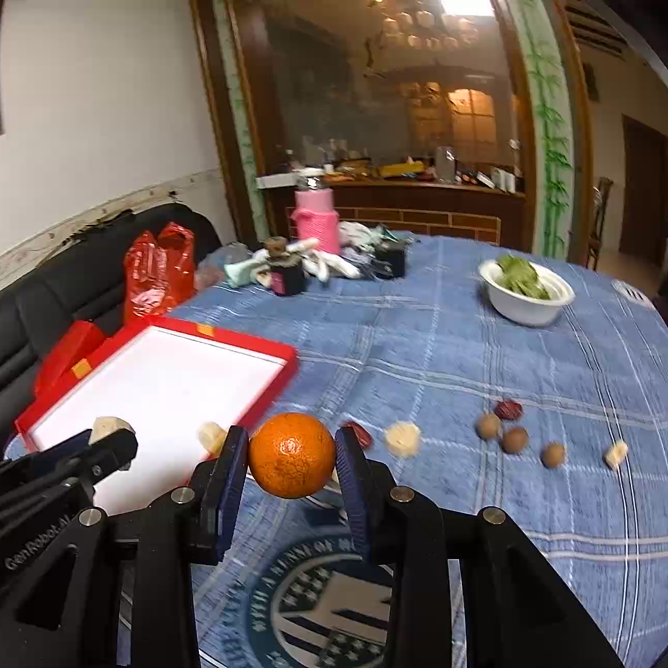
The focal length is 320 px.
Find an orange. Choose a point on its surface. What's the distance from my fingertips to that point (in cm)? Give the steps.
Where the fingertips would meet: at (292, 440), depth ~ 12.9 cm
Orange: at (292, 454), depth ~ 10.3 cm
Forward = object depth - fingertip depth = 10.3 - 12.9 = -2.6 cm
Right of the fingertips ~ 0.0 cm
Down from the fingertips ~ -0.2 cm
Distance = sqrt(forward**2 + right**2 + down**2) = sqrt((-2.6)**2 + 0.0**2 + (-0.2)**2) = 2.6 cm
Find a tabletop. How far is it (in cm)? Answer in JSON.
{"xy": [512, 370], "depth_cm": 28.4}
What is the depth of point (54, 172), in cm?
94.2
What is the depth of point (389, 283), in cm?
47.6
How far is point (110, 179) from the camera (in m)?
1.19
